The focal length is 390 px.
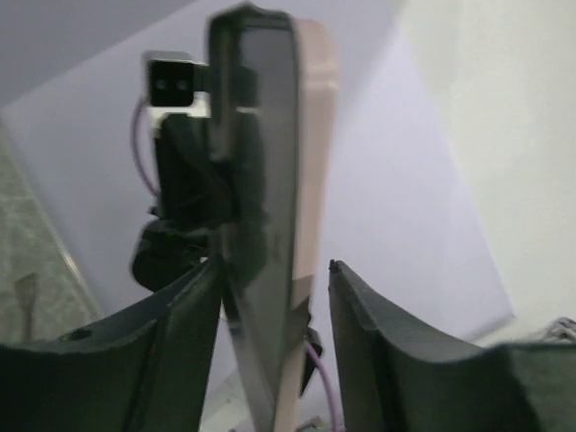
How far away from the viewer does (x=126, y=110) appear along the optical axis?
0.85 metres

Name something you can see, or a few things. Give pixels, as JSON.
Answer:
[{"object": "lid", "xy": [273, 178]}]

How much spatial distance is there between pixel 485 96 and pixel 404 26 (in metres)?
0.26

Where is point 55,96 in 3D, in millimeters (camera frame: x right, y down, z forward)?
(-519, -265, 856)

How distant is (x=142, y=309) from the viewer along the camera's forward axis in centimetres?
9.2

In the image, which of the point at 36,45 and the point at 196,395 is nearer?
the point at 196,395

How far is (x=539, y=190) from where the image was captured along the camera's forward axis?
954 mm

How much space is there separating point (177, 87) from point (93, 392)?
0.33 m

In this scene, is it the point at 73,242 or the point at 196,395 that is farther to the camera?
the point at 73,242

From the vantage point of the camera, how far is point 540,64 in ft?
3.02

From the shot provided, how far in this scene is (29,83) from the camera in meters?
0.82

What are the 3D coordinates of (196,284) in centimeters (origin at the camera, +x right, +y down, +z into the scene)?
(-2.7, 2.0, 11.1)

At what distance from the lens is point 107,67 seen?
0.85 m

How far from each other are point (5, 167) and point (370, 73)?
80.9 centimetres

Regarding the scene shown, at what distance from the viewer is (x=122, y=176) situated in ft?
2.86

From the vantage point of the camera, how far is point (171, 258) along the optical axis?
0.40m

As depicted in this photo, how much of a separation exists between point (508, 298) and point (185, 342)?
107.4 cm

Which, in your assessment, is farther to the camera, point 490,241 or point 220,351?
point 490,241
